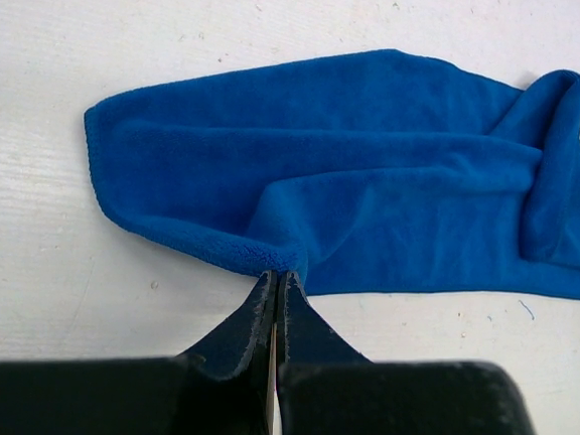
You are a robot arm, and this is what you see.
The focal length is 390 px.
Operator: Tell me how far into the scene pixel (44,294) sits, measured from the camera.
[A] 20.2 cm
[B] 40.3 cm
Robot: A
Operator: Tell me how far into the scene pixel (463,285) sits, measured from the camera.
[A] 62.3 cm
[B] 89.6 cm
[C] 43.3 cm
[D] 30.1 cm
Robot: D
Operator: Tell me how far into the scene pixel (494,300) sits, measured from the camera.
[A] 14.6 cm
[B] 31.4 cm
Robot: B
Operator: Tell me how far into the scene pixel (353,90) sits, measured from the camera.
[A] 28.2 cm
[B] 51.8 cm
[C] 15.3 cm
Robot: A
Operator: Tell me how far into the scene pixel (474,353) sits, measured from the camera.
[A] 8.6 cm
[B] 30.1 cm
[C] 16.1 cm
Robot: B
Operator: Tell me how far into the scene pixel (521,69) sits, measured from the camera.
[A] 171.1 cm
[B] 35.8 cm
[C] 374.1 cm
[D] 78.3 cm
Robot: B
